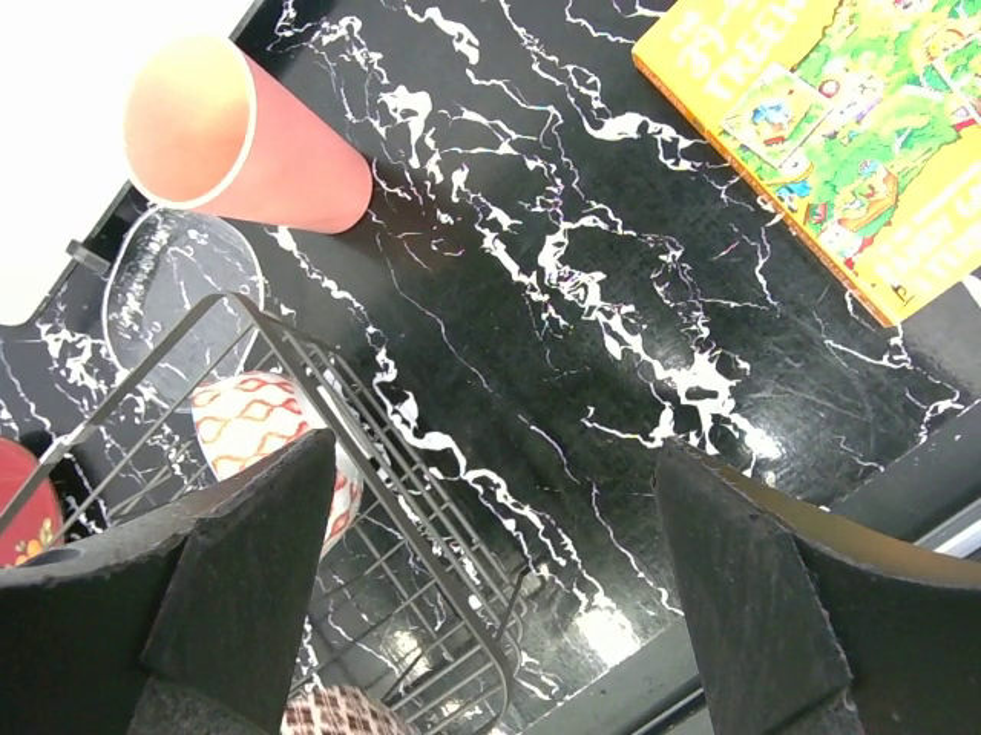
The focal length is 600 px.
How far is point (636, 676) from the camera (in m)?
0.355
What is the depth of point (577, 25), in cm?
35.4
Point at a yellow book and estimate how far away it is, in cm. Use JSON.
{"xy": [839, 103], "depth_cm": 28.8}
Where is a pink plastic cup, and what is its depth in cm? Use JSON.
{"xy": [223, 144], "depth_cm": 35.4}
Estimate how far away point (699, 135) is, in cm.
33.3
